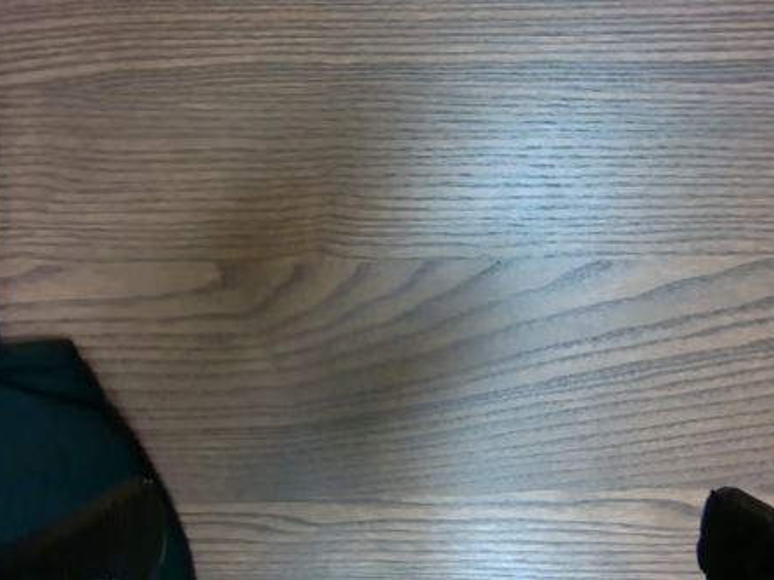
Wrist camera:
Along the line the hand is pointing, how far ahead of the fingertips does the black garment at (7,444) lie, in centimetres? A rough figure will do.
14 centimetres
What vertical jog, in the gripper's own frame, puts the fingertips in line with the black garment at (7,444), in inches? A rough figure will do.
4 inches down
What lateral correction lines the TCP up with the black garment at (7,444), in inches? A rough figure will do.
8 inches to the left
